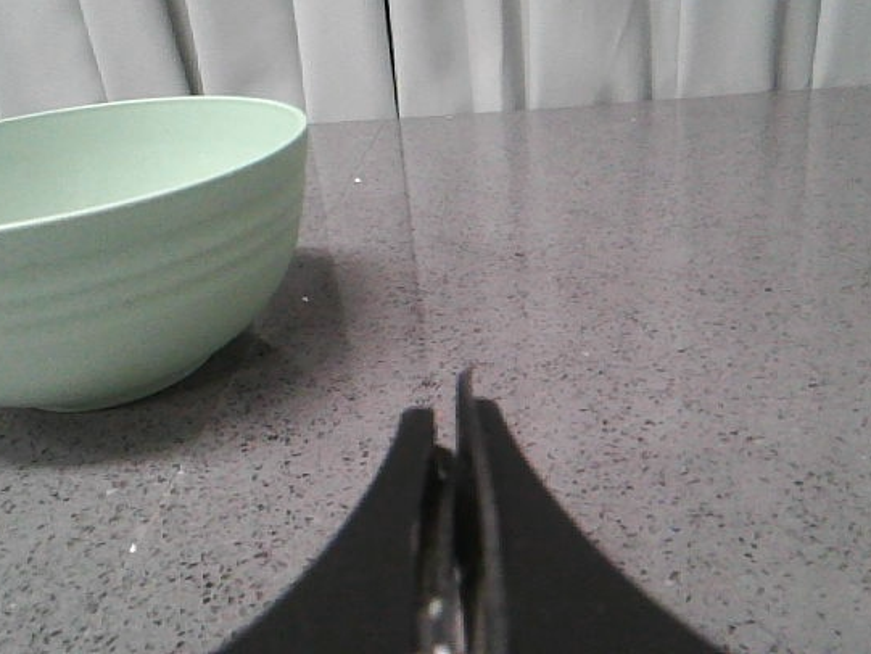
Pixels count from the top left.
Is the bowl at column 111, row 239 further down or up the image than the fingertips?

Up

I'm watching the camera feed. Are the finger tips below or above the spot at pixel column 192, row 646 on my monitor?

Above

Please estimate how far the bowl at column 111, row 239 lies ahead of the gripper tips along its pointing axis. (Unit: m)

0.133 metres

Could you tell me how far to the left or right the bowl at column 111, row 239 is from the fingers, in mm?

Left by 105 millimetres

